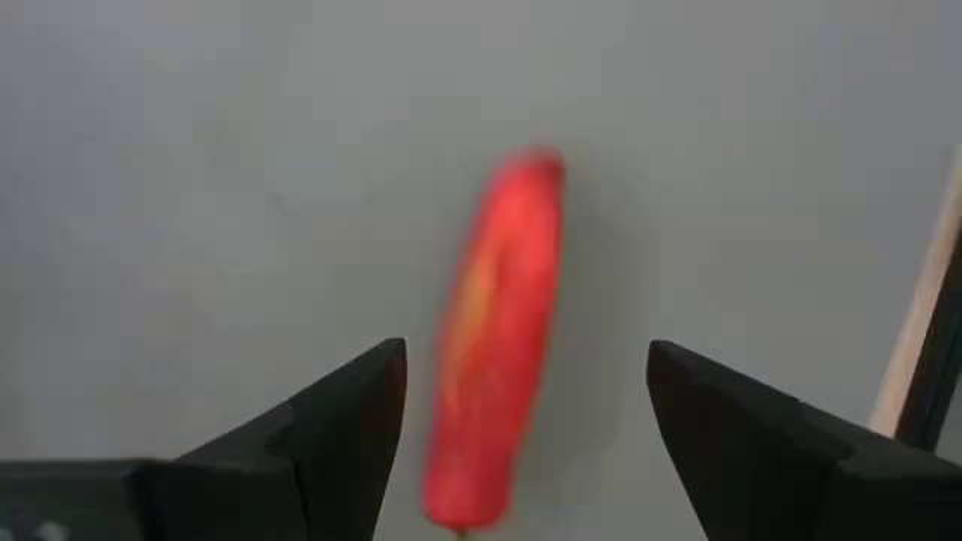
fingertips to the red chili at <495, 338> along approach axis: 3.3 cm
